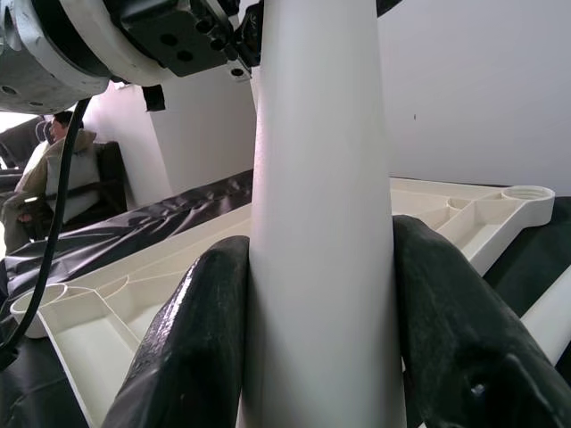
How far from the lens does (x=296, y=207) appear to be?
0.254ft

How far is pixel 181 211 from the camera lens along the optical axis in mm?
725

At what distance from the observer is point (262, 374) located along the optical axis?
7.0 cm

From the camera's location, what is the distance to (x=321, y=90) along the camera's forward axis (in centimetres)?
8.3

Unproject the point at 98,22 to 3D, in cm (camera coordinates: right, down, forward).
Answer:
(-7.2, -7.1, 13.8)

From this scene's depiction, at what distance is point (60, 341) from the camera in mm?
345

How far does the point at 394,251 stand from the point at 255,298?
0.03 metres

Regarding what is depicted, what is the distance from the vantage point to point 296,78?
8.5 centimetres

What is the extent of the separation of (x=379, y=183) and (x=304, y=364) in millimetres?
41

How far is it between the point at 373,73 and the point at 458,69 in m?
0.57

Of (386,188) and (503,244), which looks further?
(503,244)

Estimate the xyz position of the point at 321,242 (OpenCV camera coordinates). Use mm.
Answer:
(7, 7, 73)

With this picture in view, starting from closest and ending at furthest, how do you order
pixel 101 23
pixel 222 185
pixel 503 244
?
pixel 101 23 < pixel 503 244 < pixel 222 185

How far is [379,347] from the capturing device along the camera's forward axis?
0.07m

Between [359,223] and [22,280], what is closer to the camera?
[359,223]

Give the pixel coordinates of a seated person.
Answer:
(54, 169)

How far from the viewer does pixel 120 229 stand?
67.8cm

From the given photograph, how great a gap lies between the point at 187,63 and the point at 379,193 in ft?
0.38
